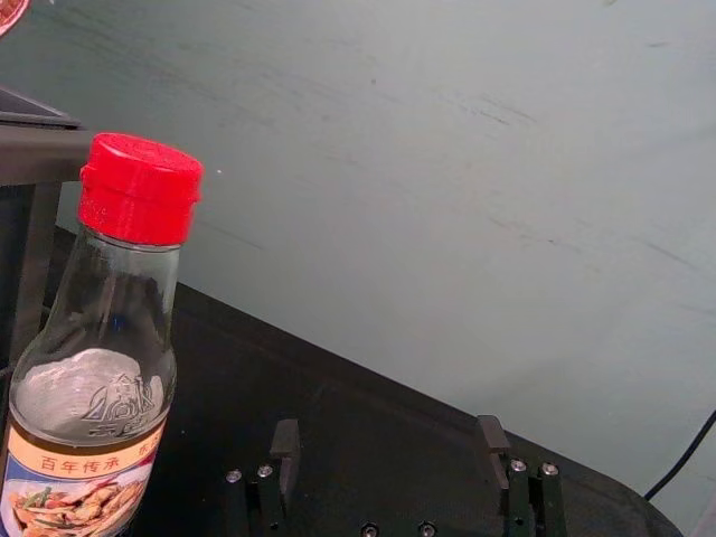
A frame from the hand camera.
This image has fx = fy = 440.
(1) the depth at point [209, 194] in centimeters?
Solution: 70.4
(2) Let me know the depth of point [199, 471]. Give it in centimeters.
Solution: 23.8
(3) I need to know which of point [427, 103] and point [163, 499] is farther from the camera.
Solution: point [427, 103]
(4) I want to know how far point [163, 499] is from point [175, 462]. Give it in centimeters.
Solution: 2.2
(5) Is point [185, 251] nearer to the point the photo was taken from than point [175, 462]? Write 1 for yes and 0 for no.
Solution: 0
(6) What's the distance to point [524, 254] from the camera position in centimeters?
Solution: 64.5
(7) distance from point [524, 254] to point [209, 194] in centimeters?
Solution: 49.4
